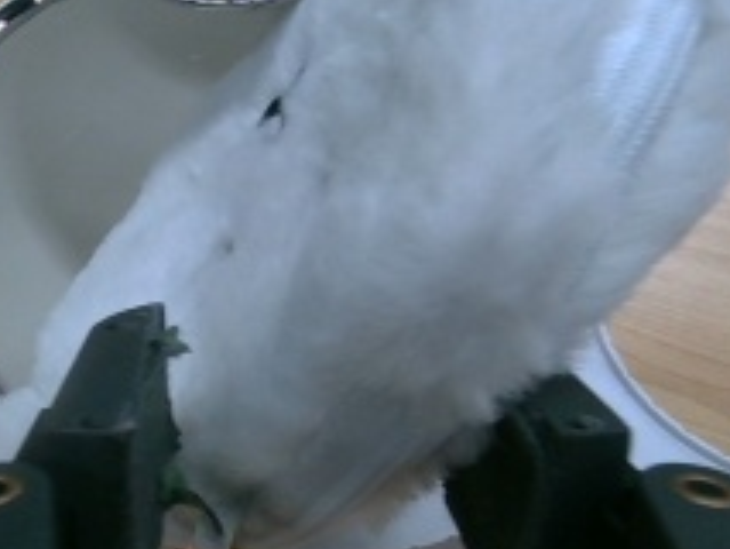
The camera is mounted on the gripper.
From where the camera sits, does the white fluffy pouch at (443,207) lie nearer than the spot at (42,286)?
yep
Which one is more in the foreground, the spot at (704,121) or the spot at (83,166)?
I'd say the spot at (704,121).
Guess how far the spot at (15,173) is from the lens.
Estimated at 0.157 m.
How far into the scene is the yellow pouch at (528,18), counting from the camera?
I can't tell, because I don't see any yellow pouch.
